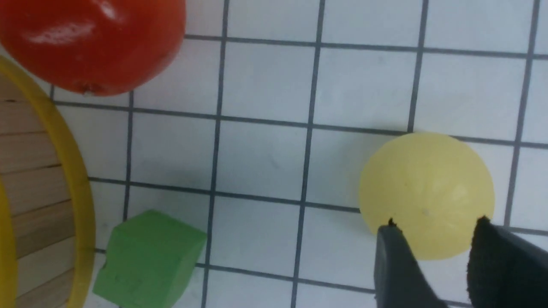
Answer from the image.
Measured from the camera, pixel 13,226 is 16.6 centimeters away.
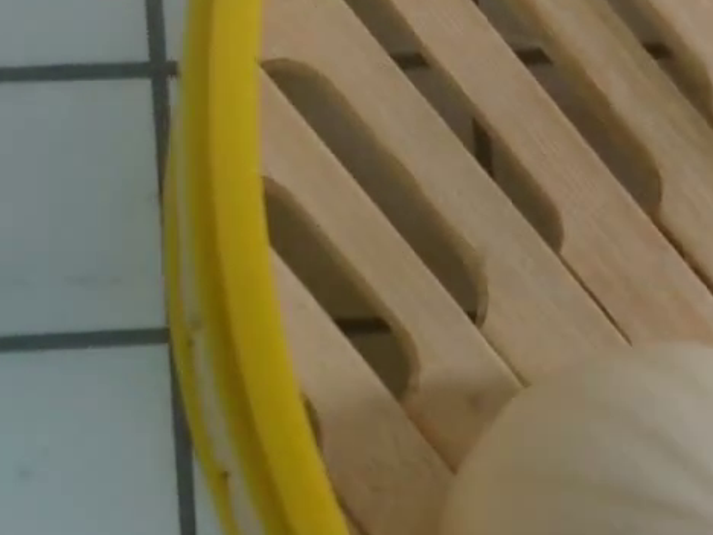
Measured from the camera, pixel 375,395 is 17.9 centimeters away.
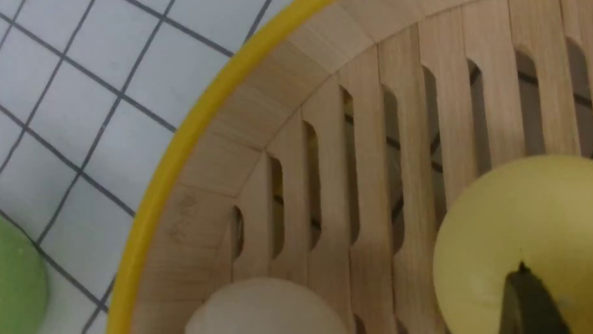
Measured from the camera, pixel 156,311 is 17.8 centimeters away.
